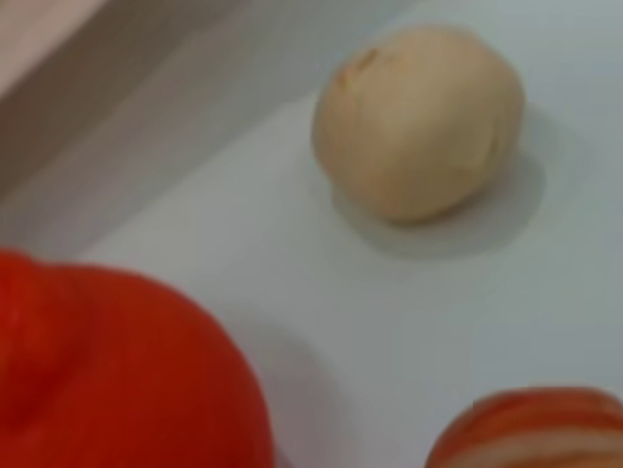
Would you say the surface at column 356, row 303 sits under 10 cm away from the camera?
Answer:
no
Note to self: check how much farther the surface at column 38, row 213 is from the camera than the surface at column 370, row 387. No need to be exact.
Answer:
5 cm
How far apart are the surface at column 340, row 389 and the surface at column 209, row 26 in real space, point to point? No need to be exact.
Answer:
16 cm
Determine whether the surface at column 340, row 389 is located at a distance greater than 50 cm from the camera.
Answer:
no
